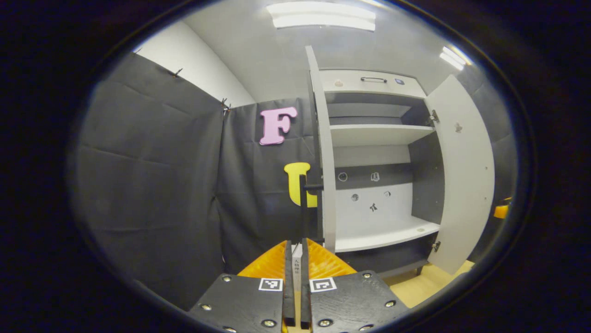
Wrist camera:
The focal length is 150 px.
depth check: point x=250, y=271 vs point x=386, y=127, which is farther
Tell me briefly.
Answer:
Of point x=250, y=271 and point x=386, y=127, the one sitting further away is point x=386, y=127.
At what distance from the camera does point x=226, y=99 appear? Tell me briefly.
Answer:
In camera coordinates, point x=226, y=99 has a depth of 0.488m.
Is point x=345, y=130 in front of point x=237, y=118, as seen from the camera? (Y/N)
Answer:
Y
